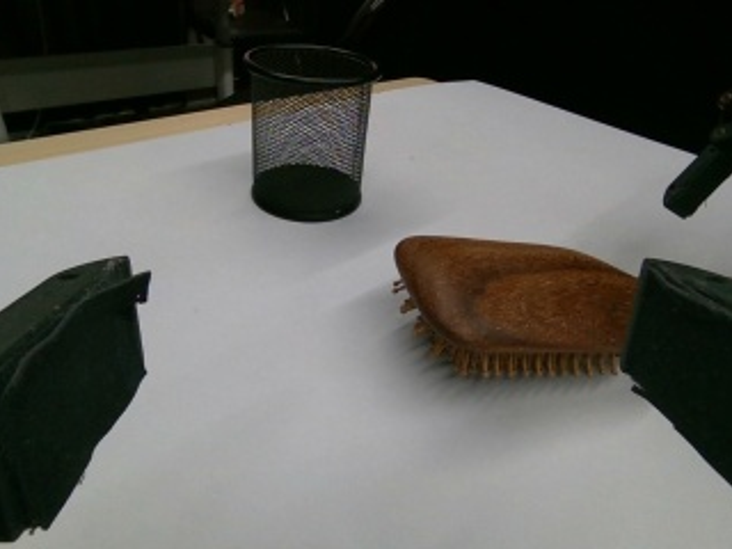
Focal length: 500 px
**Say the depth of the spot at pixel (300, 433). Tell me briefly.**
From where the picture was taken, the spot at pixel (300, 433) is about 21.1 cm away.

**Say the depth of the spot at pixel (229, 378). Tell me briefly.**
From where the picture was taken, the spot at pixel (229, 378) is about 23.0 cm away.

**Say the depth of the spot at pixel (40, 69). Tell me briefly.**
From where the picture was taken, the spot at pixel (40, 69) is about 134.2 cm away.

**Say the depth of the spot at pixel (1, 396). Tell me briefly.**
From where the picture was taken, the spot at pixel (1, 396) is about 5.7 cm away.

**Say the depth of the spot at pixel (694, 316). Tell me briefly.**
From where the picture was taken, the spot at pixel (694, 316) is about 7.7 cm away.

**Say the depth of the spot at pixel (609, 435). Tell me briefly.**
From where the picture was taken, the spot at pixel (609, 435) is about 23.1 cm away.

